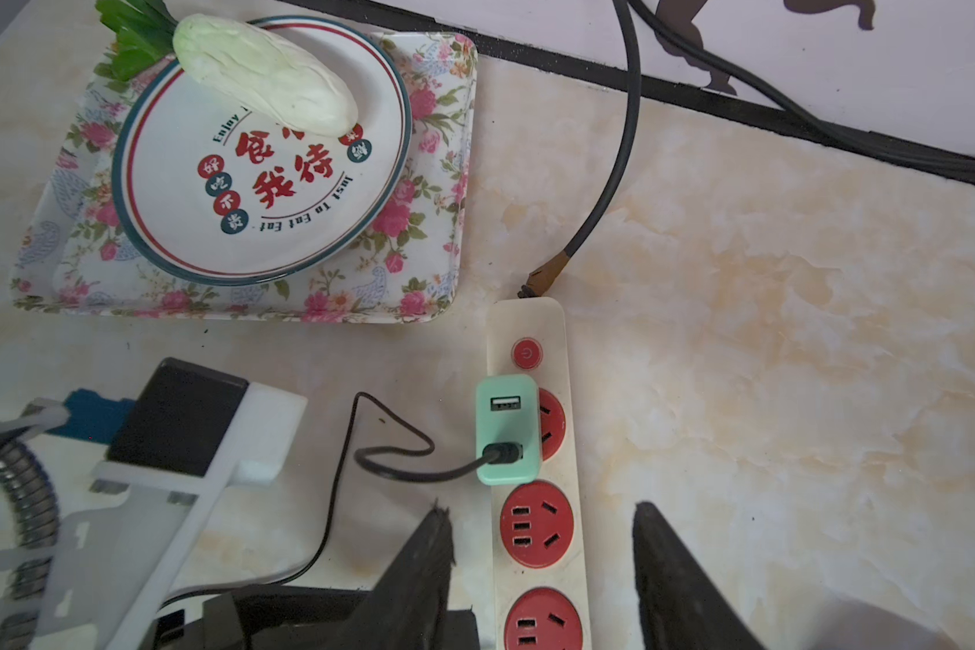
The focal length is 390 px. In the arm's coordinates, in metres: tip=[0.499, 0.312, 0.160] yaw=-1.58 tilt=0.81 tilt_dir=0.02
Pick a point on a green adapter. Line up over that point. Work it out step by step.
Green adapter: pixel (508, 431)
Spot straight below the gripper: (550, 493)
Error right in the picture ≈ -0.017 m
Error up in the picture ≈ 0.025 m
Picture right, in the arm's axes = (cos(yaw), sin(yaw)) = (cos(-1.58), sin(-1.58)) = (-0.009, -1.000)
Picture up, in the arm's axes = (-sin(yaw), cos(yaw)) = (1.000, -0.009)
Move = error right × picture right + error up × picture up = -0.017 × (-0.009, -1.000) + 0.025 × (1.000, -0.009) = (0.025, 0.017) m
New position = tip + move = (0.499, 0.312) + (0.025, 0.017) = (0.524, 0.329) m
Length of the move = √(0.025² + 0.017²) = 0.030 m
Lined up before moving (within 0.02 m)? 0.030 ≥ 0.02, so no
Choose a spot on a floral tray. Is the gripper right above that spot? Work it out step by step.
Floral tray: pixel (419, 263)
Spot straight below the gripper: (550, 493)
Error right in the picture ≈ -0.089 m
Error up in the picture ≈ 0.132 m
Picture right, in the arm's axes = (cos(yaw), sin(yaw)) = (cos(-1.58), sin(-1.58)) = (-0.009, -1.000)
Picture up, in the arm's axes = (-sin(yaw), cos(yaw)) = (1.000, -0.009)
Move = error right × picture right + error up × picture up = -0.089 × (-0.009, -1.000) + 0.132 × (1.000, -0.009) = (0.133, 0.088) m
New position = tip + move = (0.499, 0.312) + (0.133, 0.088) = (0.632, 0.400) m
Length of the move = √(0.133² + 0.088²) = 0.159 m
Lined up (within 0.02 m)? 0.159 ≥ 0.02, so no
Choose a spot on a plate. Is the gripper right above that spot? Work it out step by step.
Plate: pixel (181, 215)
Spot straight below the gripper: (550, 493)
Error right in the picture ≈ -0.251 m
Error up in the picture ≈ 0.159 m
Picture right, in the arm's axes = (cos(yaw), sin(yaw)) = (cos(-1.58), sin(-1.58)) = (-0.009, -1.000)
Picture up, in the arm's axes = (-sin(yaw), cos(yaw)) = (1.000, -0.009)
Move = error right × picture right + error up × picture up = -0.251 × (-0.009, -1.000) + 0.159 × (1.000, -0.009) = (0.161, 0.250) m
New position = tip + move = (0.499, 0.312) + (0.161, 0.250) = (0.660, 0.562) m
Length of the move = √(0.161² + 0.250²) = 0.297 m
Lined up (within 0.02 m)? 0.297 ≥ 0.02, so no
